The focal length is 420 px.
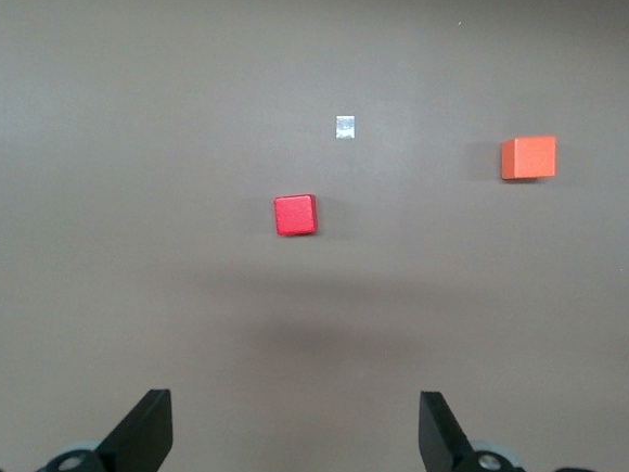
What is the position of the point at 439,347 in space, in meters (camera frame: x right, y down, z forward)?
(0.177, 0.158, 0.588)

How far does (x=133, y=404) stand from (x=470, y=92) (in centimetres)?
66.0

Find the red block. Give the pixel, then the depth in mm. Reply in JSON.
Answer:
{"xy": [296, 214], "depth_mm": 543}

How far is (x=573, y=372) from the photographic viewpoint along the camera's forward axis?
57.6 centimetres

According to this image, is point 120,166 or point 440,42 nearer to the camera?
point 440,42

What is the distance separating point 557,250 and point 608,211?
0.082 m

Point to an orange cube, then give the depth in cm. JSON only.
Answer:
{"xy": [529, 158], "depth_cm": 51.0}

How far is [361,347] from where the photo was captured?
0.598 metres

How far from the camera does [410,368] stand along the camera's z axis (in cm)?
59.5

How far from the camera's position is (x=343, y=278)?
59.0 centimetres

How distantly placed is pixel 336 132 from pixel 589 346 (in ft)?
1.503

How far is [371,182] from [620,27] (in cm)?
36.7

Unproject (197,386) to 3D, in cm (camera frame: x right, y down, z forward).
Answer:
(-17.4, 22.5, 62.7)

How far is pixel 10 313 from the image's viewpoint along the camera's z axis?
0.640 metres

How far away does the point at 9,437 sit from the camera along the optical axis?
2.181 ft

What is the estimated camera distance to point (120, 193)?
1.981ft

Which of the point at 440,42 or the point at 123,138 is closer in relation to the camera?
the point at 440,42

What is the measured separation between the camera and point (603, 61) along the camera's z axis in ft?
1.733

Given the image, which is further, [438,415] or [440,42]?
[440,42]
